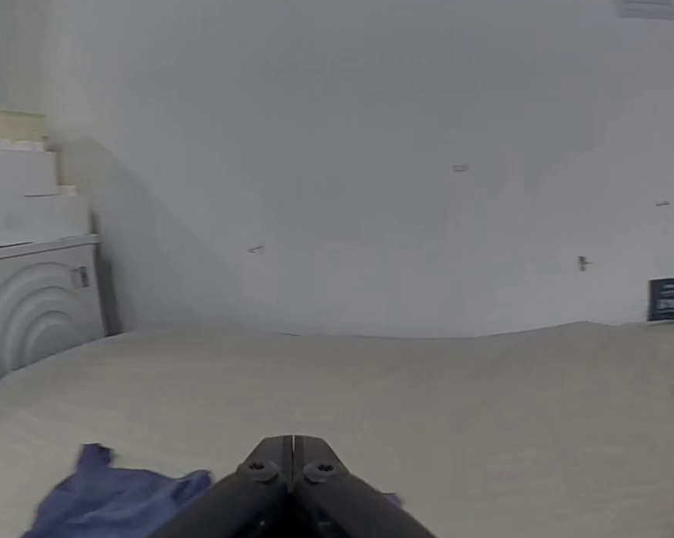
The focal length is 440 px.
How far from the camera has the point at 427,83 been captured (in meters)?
1.153

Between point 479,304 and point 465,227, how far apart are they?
222mm

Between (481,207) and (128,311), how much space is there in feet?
4.262

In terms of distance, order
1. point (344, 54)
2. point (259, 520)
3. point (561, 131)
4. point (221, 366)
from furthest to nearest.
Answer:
point (344, 54) → point (561, 131) → point (221, 366) → point (259, 520)

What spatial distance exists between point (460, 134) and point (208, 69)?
835mm

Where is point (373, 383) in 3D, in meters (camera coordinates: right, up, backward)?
(0.076, -0.231, -0.864)

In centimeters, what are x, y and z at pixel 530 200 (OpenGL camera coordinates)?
(54.1, 18.3, -113.5)

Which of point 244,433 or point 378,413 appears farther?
point 378,413

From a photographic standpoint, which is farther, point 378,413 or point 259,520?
point 378,413

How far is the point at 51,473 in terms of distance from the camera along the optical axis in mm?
516

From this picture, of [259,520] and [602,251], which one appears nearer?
[259,520]

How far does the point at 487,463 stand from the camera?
0.553 meters

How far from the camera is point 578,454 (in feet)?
1.748

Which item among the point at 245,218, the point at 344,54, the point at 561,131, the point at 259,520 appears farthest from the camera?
the point at 245,218

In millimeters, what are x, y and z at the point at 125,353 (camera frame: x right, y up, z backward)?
(-574, -236, -1083)

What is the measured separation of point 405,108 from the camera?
118.0 centimetres

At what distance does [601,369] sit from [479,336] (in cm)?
36.9

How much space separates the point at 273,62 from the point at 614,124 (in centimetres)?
103.6

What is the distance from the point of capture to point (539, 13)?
103.5cm

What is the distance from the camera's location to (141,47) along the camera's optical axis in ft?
4.453

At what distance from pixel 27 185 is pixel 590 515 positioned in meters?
1.572

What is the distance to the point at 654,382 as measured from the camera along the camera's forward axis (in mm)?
684

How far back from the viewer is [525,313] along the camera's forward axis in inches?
46.41
